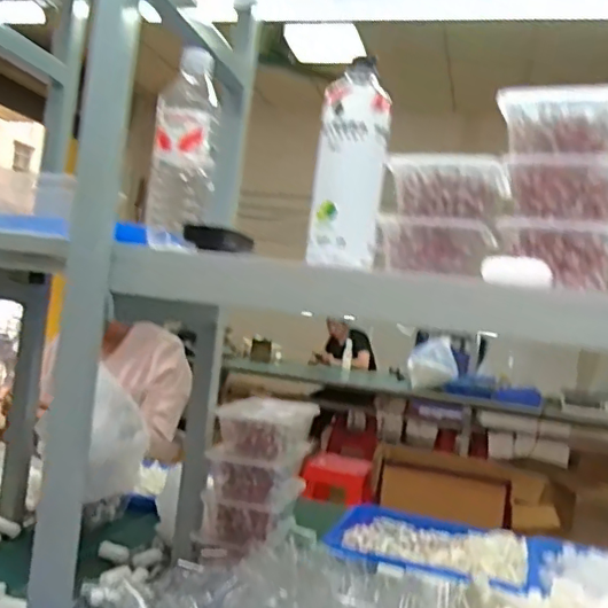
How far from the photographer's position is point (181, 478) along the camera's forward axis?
0.956 m

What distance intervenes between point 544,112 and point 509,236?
0.122 metres

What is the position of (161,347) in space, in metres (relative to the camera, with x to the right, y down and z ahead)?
(-0.369, 0.111, 1.675)

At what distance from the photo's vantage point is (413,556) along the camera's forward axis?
1041 millimetres

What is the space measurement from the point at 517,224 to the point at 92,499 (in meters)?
0.778

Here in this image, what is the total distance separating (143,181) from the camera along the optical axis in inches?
28.42

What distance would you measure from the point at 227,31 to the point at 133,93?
343mm

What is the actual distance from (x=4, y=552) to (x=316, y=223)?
0.676 m

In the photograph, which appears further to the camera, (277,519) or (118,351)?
(118,351)

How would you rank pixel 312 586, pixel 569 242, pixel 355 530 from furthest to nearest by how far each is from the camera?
pixel 355 530
pixel 312 586
pixel 569 242

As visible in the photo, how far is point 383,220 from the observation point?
71.6 cm

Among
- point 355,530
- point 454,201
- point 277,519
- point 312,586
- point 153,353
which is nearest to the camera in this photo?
point 454,201

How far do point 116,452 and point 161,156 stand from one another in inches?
22.13

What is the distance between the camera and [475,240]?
672 mm

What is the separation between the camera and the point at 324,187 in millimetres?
634

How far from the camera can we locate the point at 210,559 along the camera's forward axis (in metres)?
0.876

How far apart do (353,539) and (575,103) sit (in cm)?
79.2

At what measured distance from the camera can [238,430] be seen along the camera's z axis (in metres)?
0.937

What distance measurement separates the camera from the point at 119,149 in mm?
680

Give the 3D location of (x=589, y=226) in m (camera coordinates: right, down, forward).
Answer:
(0.273, -0.074, 0.621)

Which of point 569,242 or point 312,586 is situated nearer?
point 569,242

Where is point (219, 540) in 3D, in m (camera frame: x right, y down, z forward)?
(-0.120, 0.339, 0.927)

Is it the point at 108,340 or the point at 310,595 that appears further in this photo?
the point at 108,340
